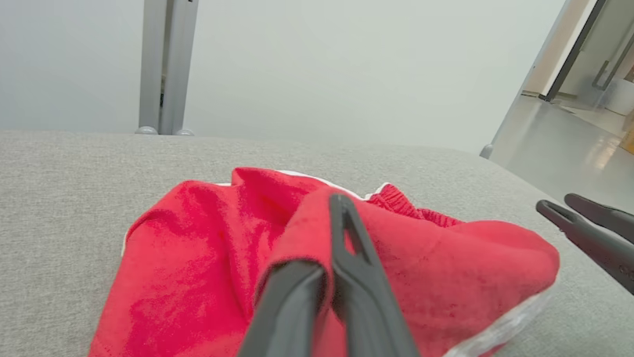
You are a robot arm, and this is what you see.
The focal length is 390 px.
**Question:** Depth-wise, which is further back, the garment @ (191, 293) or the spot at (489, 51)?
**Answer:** spot at (489, 51)

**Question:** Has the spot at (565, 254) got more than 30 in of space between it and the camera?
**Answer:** no

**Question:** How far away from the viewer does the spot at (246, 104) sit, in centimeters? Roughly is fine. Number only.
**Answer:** 75

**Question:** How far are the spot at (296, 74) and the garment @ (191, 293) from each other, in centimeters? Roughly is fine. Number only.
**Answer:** 62

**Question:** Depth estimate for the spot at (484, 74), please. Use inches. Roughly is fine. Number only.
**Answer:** 41

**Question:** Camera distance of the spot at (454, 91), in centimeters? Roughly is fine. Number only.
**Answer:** 103

